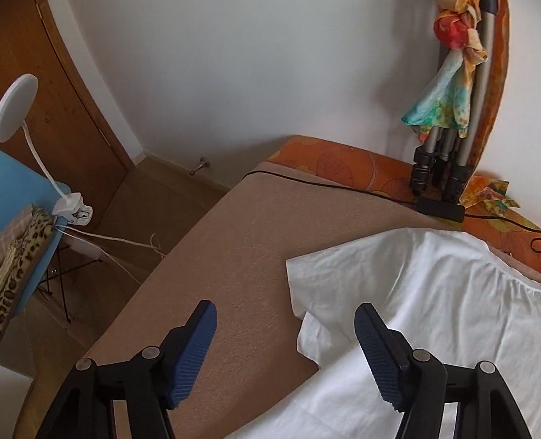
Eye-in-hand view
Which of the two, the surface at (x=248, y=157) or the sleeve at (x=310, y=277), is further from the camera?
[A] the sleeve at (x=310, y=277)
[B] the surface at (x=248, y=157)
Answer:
[B]
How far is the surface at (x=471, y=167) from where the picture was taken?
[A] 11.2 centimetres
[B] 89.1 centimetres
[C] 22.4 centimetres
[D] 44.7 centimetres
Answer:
[C]
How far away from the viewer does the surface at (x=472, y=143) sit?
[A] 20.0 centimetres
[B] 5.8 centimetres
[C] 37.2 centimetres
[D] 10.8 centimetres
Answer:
[A]
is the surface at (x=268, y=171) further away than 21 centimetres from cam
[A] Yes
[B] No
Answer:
[A]
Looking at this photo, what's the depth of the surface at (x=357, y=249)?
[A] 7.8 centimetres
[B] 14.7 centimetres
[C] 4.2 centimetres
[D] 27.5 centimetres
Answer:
[D]
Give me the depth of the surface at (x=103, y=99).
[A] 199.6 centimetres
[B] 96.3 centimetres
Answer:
[B]
